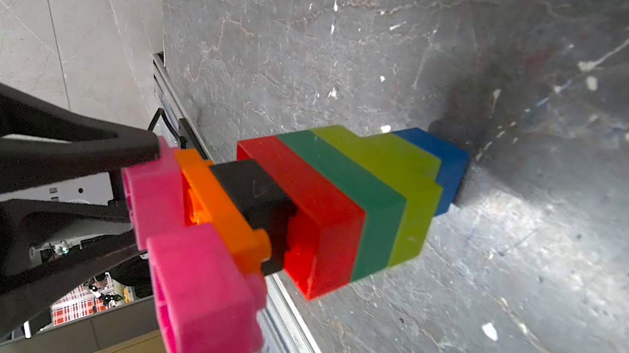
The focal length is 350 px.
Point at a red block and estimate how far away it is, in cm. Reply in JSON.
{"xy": [338, 221], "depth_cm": 12.7}
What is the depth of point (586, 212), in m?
0.133
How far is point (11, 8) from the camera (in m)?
0.585
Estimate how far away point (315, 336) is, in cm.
33.9
